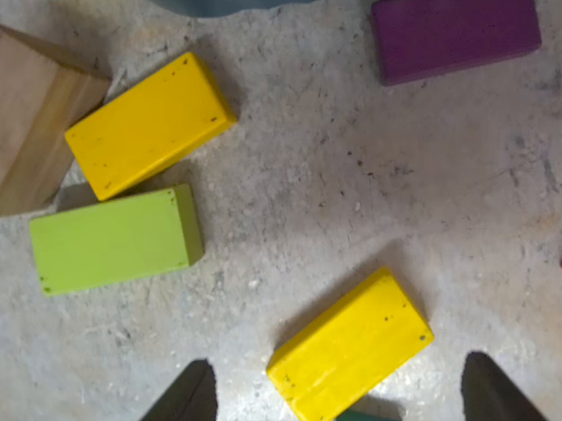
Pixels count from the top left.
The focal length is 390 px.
How long is the stray yellow block seen at x=372, y=331 in actual size? Use cm.
=> 5.9
depth of the stray yellow block seen at x=372, y=331
Use cm.
=> 14.8
